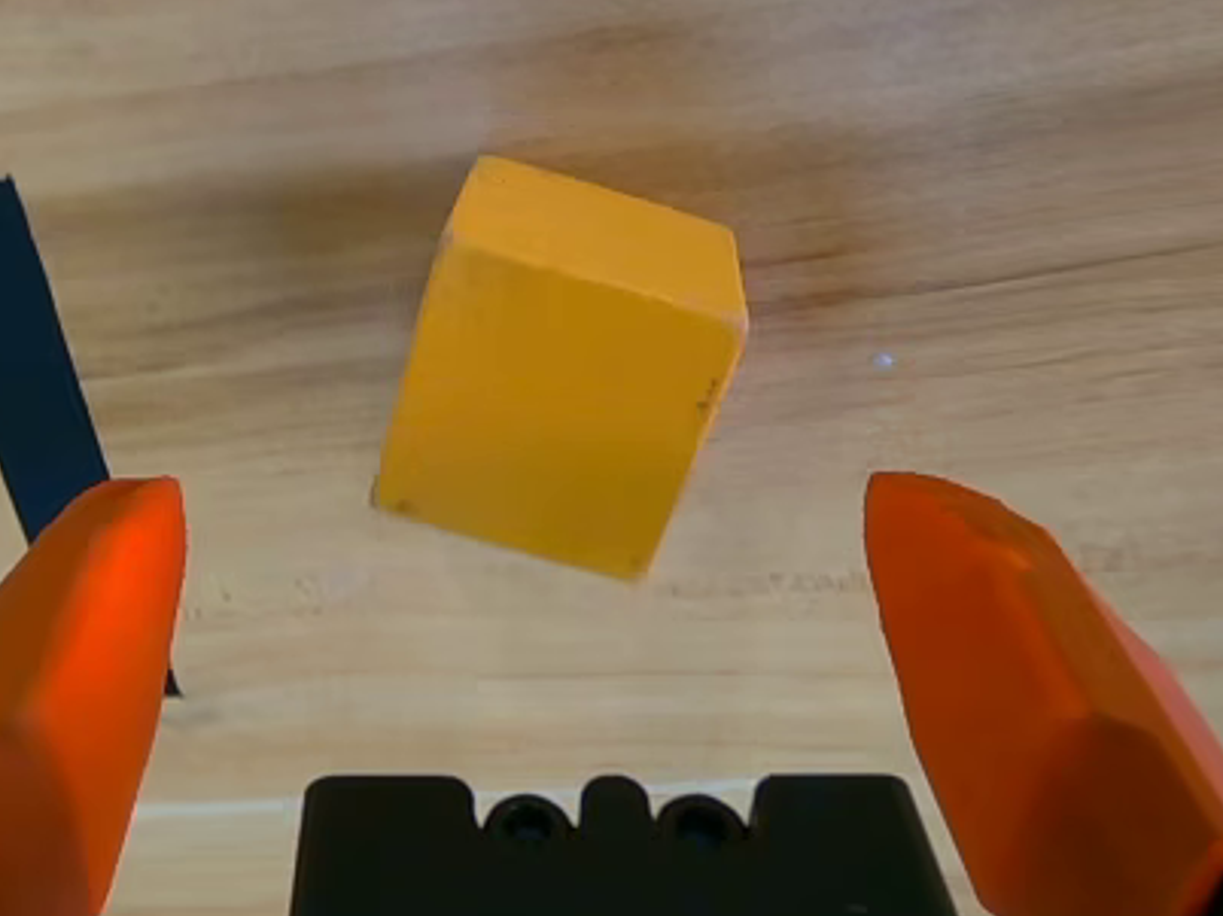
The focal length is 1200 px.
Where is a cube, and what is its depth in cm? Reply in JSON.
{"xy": [564, 363], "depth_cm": 14.6}
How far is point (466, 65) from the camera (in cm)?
16.9
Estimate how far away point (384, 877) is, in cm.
7.5
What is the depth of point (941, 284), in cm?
17.7
